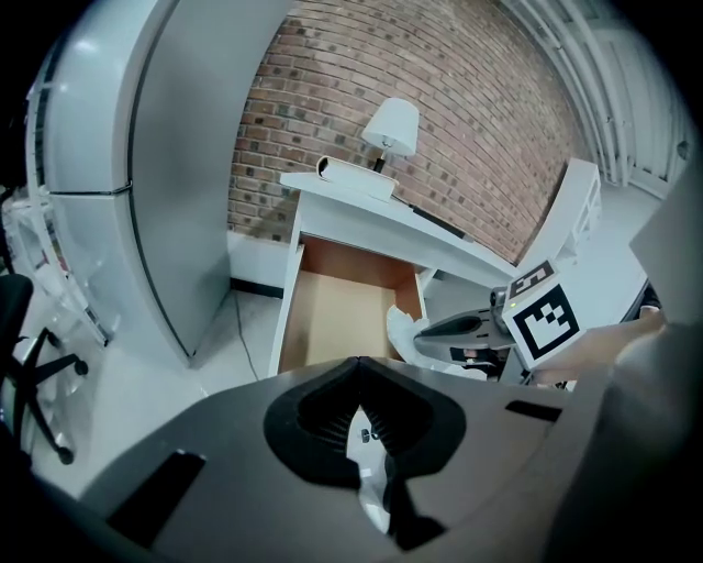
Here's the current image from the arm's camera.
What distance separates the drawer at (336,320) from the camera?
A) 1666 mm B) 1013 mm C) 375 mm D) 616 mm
C
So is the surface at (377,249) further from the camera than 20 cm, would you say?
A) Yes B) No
A
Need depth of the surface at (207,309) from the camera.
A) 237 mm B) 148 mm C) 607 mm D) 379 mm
C
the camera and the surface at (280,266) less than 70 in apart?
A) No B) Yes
B
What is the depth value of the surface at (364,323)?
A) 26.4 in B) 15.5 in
B
